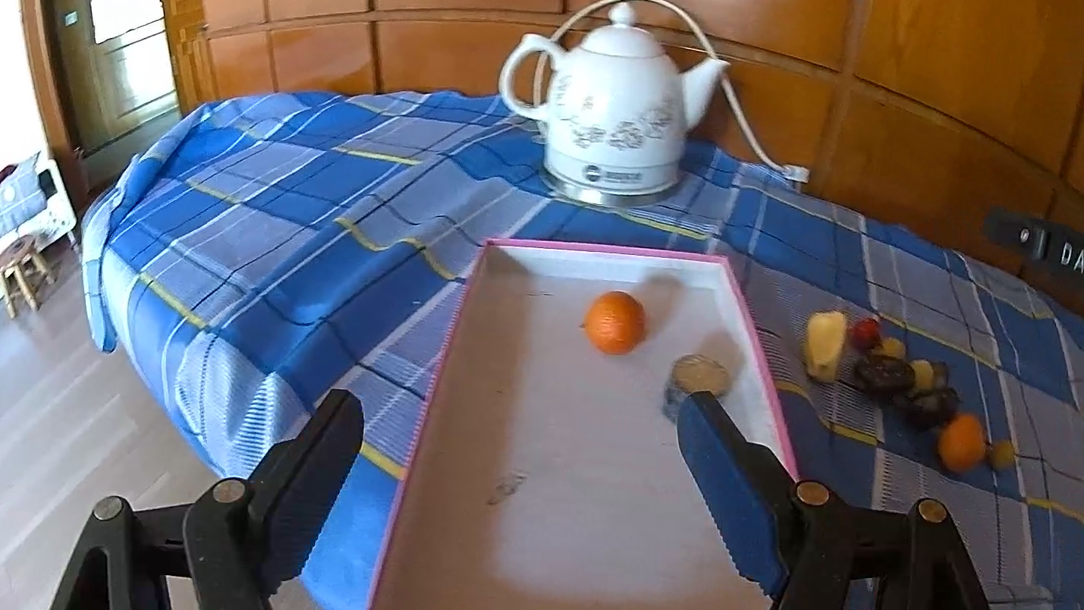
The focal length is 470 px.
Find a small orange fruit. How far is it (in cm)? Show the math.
Position in the image: (613, 325)
Edge pixels: (593, 345), (637, 301)
Span in the image = √((637 - 593)² + (345 - 301)²) = 62 px
Real span ≈ 3.8 cm
Depth = focal length · real span / span in the image = 470 · 3.8 / 62 = 28.8 cm
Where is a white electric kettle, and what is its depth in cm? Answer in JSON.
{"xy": [617, 112], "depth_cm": 40.8}
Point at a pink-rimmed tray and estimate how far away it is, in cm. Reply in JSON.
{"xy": [554, 571], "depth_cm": 18.0}
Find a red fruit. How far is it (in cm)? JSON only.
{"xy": [865, 334], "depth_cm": 28.6}
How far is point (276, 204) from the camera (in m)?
0.470
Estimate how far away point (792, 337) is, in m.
0.301
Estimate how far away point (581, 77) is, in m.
0.417
